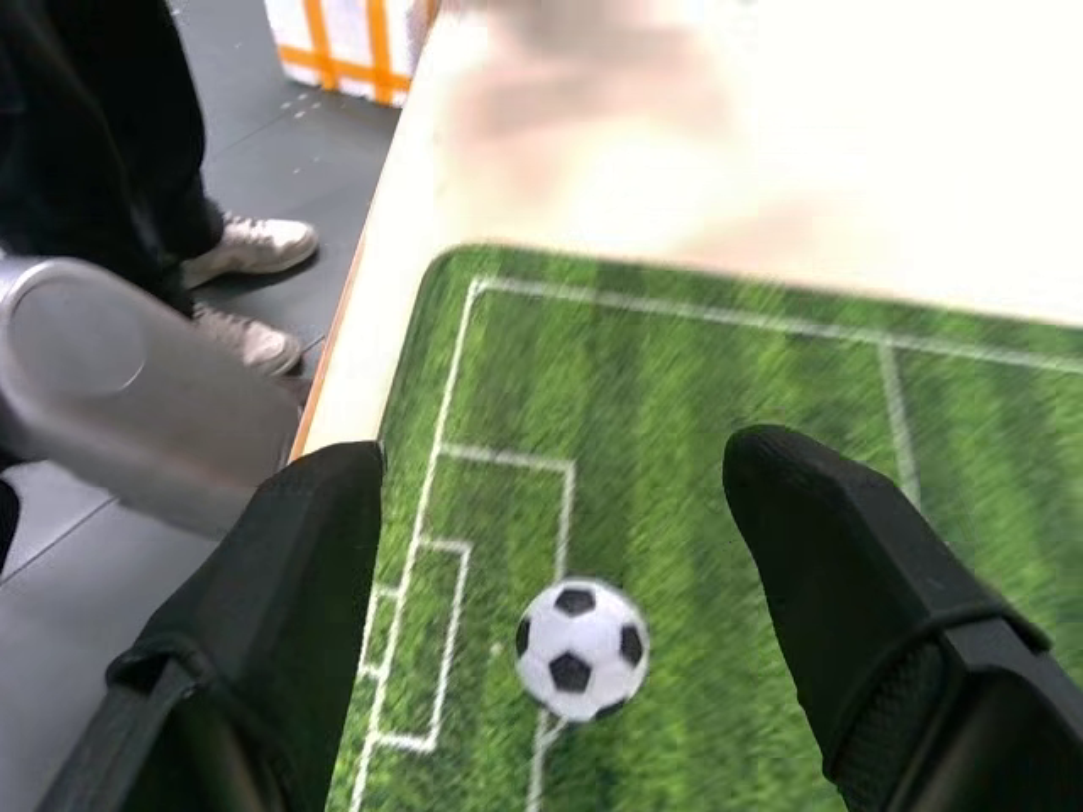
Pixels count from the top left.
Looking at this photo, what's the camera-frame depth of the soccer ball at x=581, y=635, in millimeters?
Roughly 110 millimeters from the viewpoint.
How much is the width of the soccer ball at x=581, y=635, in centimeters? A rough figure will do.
About 2 centimeters.
